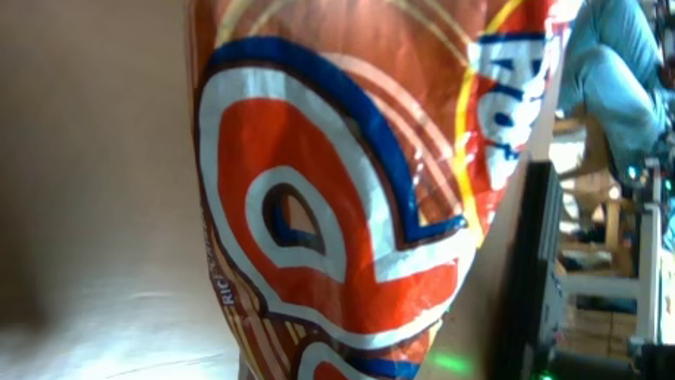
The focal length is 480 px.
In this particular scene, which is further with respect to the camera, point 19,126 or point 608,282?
point 608,282

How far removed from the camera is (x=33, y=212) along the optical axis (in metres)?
0.107

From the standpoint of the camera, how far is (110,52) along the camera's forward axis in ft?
0.410

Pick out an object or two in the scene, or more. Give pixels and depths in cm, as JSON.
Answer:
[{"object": "packet", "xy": [347, 197], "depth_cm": 5.6}]

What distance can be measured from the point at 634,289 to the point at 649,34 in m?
0.862

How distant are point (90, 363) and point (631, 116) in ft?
5.693

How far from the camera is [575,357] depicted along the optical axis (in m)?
0.340

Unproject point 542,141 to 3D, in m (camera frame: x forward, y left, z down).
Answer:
(0.460, -0.194, -0.045)

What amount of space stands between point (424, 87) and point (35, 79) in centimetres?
9.9

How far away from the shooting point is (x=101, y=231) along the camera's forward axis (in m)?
0.120

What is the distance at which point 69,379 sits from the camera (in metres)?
0.111

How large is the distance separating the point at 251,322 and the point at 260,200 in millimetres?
19

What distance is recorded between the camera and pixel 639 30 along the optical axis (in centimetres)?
161.6

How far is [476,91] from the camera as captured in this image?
53 millimetres

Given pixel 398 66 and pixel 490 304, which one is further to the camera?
pixel 490 304

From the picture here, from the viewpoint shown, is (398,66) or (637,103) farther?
(637,103)

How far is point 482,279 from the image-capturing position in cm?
34.1

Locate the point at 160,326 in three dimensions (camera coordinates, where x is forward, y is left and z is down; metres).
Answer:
(0.132, 0.050, 0.039)
